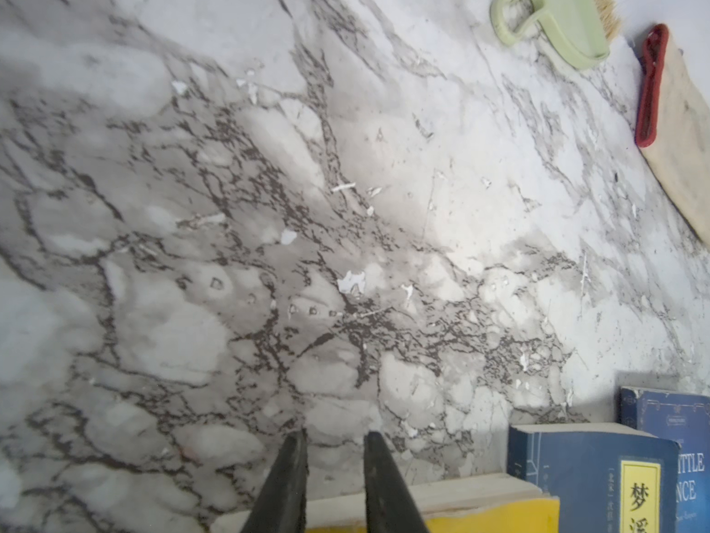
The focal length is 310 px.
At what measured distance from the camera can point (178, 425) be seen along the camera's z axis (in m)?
0.08

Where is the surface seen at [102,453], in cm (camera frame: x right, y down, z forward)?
(-6.4, 4.4, 7.2)

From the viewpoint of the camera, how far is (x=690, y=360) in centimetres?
34.3

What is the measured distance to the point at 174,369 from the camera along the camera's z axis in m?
0.08

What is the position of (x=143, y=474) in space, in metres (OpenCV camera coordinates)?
(-0.057, 0.052, 0.077)

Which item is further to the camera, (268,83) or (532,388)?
(532,388)

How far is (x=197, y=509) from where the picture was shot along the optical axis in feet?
0.28

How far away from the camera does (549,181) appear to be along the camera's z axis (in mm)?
208

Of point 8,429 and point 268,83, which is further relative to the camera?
point 268,83

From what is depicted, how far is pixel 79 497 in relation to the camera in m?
0.07

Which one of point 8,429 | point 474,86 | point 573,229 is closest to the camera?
point 8,429

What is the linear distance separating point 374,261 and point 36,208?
0.337ft

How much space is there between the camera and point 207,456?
0.09m

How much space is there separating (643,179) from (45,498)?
427 mm

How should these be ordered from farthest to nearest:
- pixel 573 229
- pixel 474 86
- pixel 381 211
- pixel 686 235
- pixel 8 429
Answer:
pixel 686 235 → pixel 573 229 → pixel 474 86 → pixel 381 211 → pixel 8 429

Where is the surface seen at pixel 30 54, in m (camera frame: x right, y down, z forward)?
(-0.080, -0.049, 0.069)

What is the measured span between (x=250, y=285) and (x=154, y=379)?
3.6 centimetres

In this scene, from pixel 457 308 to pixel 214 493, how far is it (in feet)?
0.39

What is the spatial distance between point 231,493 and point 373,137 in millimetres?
129

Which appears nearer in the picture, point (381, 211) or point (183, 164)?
point (183, 164)

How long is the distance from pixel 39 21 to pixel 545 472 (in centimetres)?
24.3

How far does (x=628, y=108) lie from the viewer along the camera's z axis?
0.972 feet

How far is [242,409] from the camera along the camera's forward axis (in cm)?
9.3
